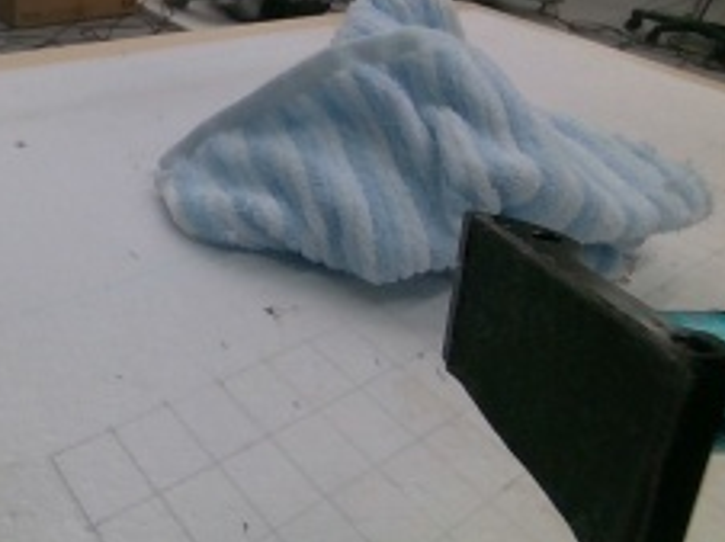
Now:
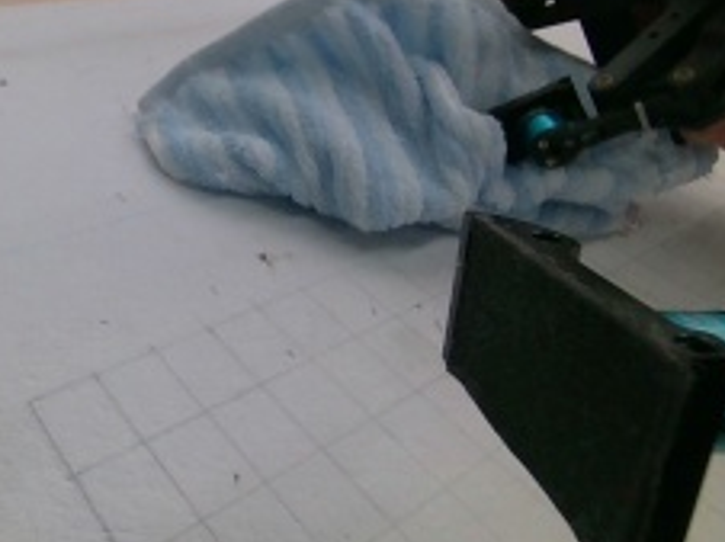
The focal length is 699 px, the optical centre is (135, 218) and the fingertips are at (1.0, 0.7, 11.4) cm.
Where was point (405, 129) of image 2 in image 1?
[415, 179]
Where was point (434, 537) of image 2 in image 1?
out of view
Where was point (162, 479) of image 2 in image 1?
[175, 529]
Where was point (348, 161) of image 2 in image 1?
[354, 218]
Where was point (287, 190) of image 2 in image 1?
[295, 247]
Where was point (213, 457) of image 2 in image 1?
[223, 506]
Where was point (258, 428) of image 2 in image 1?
[265, 478]
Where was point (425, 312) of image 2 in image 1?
[426, 362]
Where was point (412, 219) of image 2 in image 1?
[420, 270]
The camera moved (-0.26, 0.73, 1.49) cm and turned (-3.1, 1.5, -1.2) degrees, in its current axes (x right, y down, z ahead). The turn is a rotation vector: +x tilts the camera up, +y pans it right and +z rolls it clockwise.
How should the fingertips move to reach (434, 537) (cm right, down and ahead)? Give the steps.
Match in image 1: out of view, so can't triangulate
Depth ~ 16.2 cm
Right of the camera = (x - centre x) * depth / focal length = (434 - 135) * 16.2 / 699 = 6.9 cm
Down from the camera = (y - centre y) * depth / focal length = (537 - 218) * 16.2 / 699 = 7.4 cm
Offset = (right, down, depth) - fingertips = (6.9, 7.4, 16.2) - (1.0, 0.7, 11.4) = (5.9, 6.7, 4.8) cm
Between the fingers? no
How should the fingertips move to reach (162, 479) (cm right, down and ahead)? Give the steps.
Match in image 1: (175, 529)
Lens distortion: small
With the camera's turn undone = (175, 529) rotated by (3.1, -1.5, 1.2) degrees = (150, 485)
Shift in x = 150 - 162 = -12 px
Pixels from centre = 150 - 135 = 15 px
Depth = (focal length * move right - pixels from centre * move ahead) / shift = (699 * (-0.26) - 15 * 1.49) / (-12) = (-181.74 - 22.35) / (-12) = -204.09 / (-12) = 17.0 cm
Right of the camera = (x - centre x) * depth / focal length = (162 - 135) * 17.0 / 699 = 0.7 cm
Down from the camera = (y - centre y) * depth / focal length = (479 - 218) * 17.0 / 699 = 6.3 cm
Offset = (right, down, depth) - fingertips = (0.7, 6.3, 17.0) - (1.0, 0.7, 11.4) = (-0.3, 5.6, 5.6) cm
Between the fingers? no
